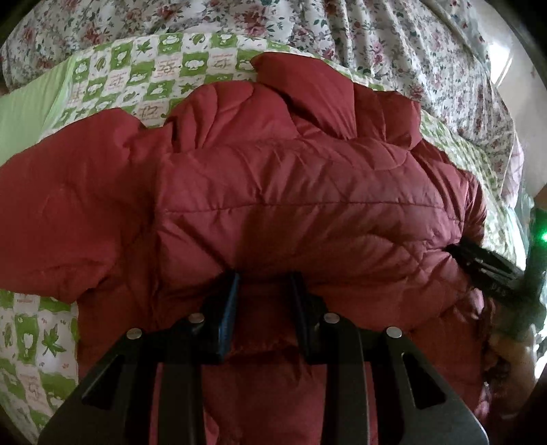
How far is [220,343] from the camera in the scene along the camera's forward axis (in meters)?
0.068

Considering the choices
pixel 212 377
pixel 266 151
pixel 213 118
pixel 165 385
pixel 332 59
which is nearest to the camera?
pixel 165 385

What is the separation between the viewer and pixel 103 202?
0.098m

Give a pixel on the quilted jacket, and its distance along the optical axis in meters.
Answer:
[291,212], 0.107 meters

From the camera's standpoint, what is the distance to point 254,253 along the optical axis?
4.28 inches

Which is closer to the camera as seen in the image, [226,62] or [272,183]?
[272,183]

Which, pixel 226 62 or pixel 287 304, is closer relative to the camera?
pixel 287 304

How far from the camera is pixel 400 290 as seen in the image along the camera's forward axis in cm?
11.7

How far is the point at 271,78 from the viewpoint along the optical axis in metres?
0.185

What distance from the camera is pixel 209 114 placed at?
0.137 meters

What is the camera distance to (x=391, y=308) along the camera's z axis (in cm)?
11.1

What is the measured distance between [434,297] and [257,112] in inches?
8.11

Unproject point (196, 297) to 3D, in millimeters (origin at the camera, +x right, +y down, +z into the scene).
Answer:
(-35, 37, 101)

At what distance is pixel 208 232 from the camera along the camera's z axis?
0.101m

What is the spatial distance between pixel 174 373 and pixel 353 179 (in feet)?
0.408

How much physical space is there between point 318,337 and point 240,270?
5.6 centimetres

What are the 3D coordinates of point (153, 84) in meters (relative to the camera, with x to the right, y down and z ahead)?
(-0.149, -0.189, 0.211)

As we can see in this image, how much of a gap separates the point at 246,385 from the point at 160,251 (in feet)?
0.265
